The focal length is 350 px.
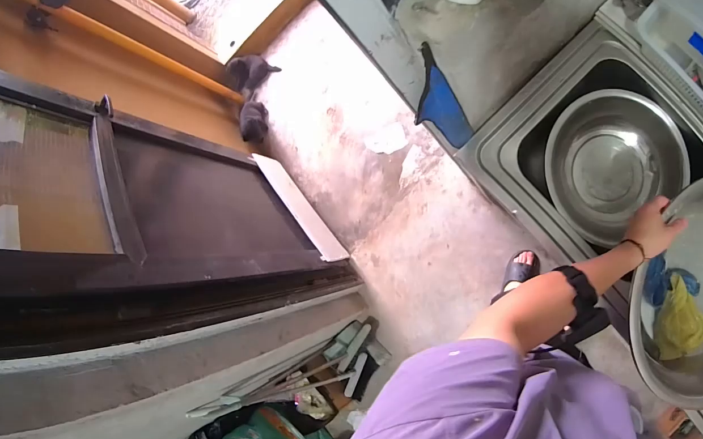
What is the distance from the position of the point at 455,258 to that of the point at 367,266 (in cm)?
38.6

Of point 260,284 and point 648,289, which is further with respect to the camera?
point 260,284

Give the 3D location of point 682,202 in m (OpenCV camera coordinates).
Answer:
(0.508, -0.018, 0.361)

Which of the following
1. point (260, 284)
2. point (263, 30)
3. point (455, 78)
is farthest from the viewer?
point (263, 30)

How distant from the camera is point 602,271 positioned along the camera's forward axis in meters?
0.35

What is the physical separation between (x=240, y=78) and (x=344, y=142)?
83.9 cm

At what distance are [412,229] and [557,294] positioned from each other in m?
1.10

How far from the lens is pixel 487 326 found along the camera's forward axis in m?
0.34

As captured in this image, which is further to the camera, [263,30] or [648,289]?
[263,30]

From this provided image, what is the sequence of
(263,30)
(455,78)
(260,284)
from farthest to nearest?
1. (263,30)
2. (260,284)
3. (455,78)

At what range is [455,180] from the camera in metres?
1.40

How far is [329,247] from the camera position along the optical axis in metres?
1.43

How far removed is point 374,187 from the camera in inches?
61.94

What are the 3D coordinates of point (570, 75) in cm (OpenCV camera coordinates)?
(42.8, -29.3, 55.6)

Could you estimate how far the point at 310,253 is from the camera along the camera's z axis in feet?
4.62

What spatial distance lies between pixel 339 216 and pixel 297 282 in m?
0.55

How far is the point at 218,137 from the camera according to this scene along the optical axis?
60.34 inches

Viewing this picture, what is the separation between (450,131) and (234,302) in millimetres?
658

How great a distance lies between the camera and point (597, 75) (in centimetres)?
123.3

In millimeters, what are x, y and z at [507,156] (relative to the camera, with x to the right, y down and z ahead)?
(299, -123, 619)

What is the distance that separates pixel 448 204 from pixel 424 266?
279 mm

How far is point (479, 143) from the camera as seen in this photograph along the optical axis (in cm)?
63.0
